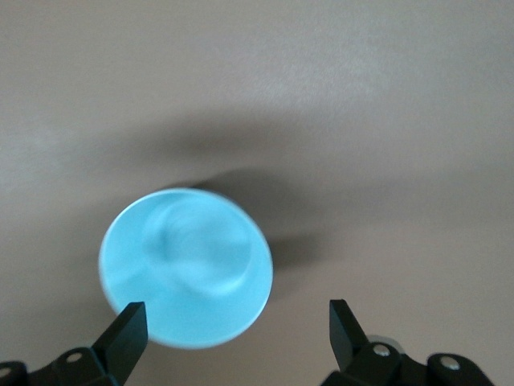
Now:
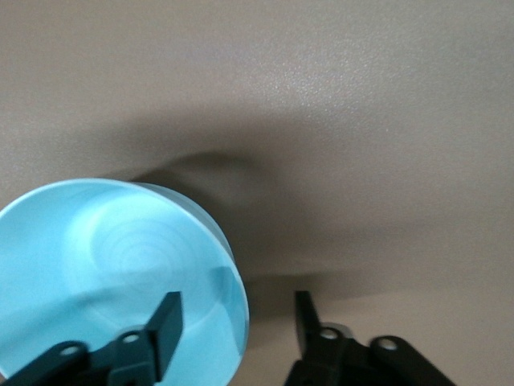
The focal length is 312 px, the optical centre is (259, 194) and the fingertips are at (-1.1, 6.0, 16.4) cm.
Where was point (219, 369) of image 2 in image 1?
[252, 308]
